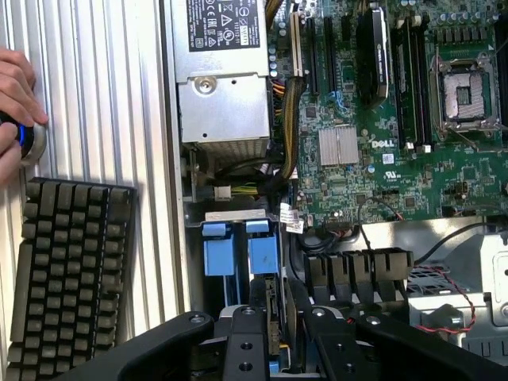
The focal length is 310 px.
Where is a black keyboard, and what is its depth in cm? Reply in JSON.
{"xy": [78, 233], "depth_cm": 35.8}
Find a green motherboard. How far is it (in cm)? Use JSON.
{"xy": [450, 175], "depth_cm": 37.1}
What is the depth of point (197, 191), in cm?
24.8
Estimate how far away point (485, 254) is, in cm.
29.0
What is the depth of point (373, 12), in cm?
30.1
